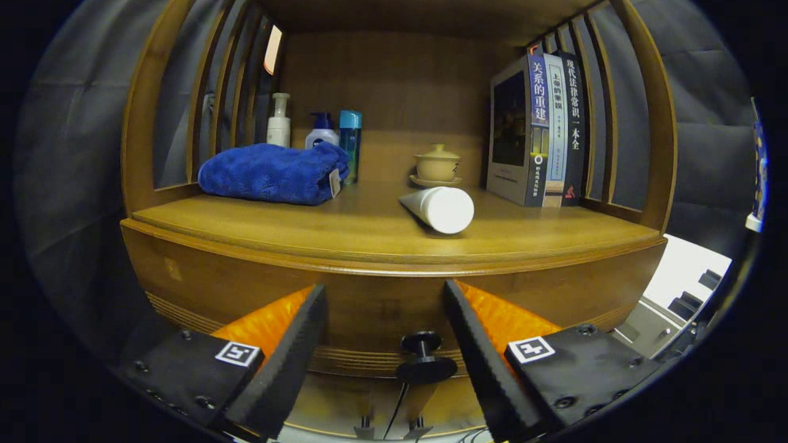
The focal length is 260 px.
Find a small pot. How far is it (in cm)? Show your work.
Location: (439, 161)
Opposite edges: (417, 161), (457, 163)
Size in pixels = sqrt((457 - 417)^2 + (163 - 161)^2) = 40 px
Physical size: about 7.0 cm
Distance from the camera = focal length * physical size / size in pixels = 260 * 7.0 / 40 = 45.5 cm
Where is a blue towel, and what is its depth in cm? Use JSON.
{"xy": [263, 171], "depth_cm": 27.4}
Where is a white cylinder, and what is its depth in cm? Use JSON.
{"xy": [439, 205], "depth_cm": 19.9}
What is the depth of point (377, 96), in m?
0.508
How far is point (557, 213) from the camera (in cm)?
28.8
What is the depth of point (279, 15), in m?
0.387
